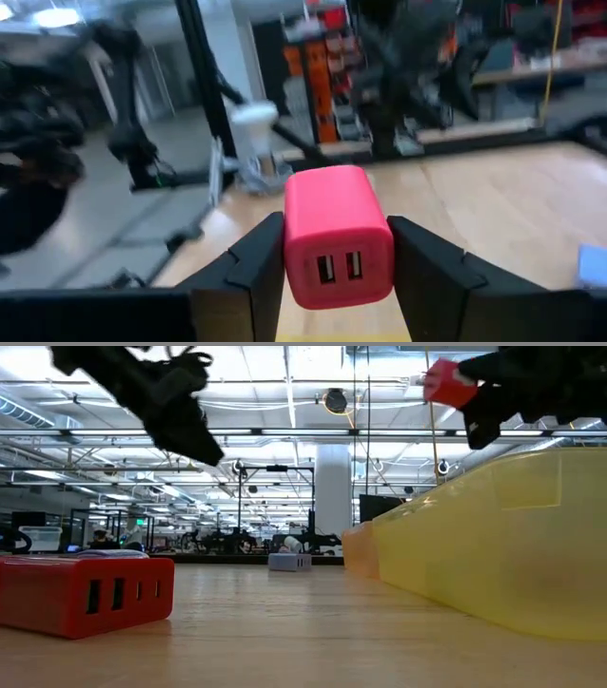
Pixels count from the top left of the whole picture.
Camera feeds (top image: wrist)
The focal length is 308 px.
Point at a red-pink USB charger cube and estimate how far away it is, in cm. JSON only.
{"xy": [336, 237], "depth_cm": 8.2}
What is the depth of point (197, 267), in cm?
43.4
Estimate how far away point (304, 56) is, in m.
2.524
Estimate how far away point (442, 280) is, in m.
0.067
